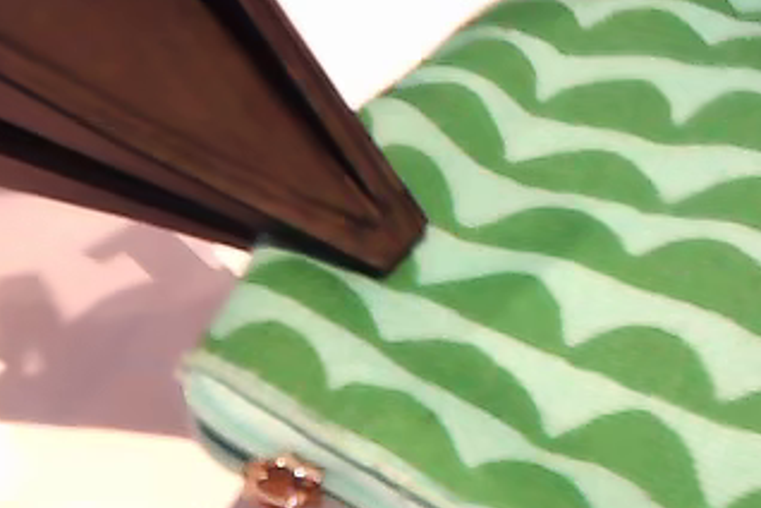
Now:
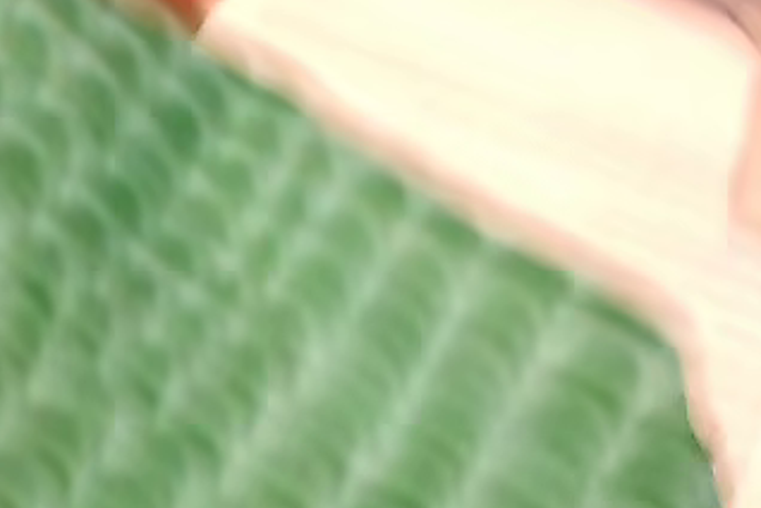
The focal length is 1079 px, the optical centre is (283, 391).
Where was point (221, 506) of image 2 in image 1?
out of view
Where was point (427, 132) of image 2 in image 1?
out of view
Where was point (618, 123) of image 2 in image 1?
out of view
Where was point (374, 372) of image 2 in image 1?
out of view
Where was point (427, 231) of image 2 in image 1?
out of view
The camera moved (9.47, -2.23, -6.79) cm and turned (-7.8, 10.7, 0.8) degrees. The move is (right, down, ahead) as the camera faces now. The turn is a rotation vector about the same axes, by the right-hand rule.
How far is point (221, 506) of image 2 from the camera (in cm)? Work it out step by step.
Match in image 1: out of view, so can't triangulate
Estimated depth ≈ 22.1 cm
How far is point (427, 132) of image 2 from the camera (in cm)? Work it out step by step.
Match in image 1: out of view, so can't triangulate
Estimated depth ≈ 31.6 cm
